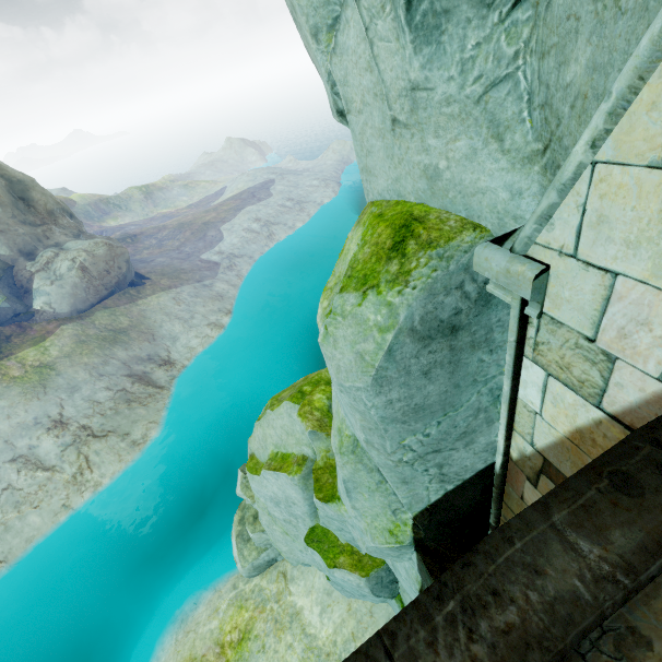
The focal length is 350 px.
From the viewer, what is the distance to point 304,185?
5374 cm

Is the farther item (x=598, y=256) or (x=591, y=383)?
(x=591, y=383)

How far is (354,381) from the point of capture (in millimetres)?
3197

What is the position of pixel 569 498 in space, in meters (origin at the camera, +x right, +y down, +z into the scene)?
(0.70, 0.49, 1.01)

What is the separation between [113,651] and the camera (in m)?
16.3

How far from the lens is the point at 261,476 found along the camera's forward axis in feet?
35.2

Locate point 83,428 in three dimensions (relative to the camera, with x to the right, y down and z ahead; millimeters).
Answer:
(-15657, 6211, 21966)

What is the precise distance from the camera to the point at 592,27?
1.48 m

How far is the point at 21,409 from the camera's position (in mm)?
21481

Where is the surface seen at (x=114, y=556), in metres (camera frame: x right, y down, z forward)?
(-12.26, 12.77, 19.46)

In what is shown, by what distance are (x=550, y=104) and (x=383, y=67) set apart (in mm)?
1180

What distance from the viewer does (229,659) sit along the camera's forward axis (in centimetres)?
1251

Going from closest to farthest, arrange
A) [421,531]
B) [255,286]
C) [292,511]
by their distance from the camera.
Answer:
[421,531]
[292,511]
[255,286]

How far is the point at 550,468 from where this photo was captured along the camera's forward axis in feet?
8.35

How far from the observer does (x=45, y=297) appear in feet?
84.6

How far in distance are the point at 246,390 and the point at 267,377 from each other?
5.92 feet

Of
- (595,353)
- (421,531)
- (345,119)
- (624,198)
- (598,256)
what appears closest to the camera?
(624,198)

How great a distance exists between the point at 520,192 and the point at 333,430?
159 inches

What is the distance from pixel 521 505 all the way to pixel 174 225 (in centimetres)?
5213

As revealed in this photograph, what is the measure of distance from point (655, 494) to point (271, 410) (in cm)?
995

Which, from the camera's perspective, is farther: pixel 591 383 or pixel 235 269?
pixel 235 269

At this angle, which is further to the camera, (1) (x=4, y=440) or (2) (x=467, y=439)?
(1) (x=4, y=440)

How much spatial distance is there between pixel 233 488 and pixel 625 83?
25.0 metres
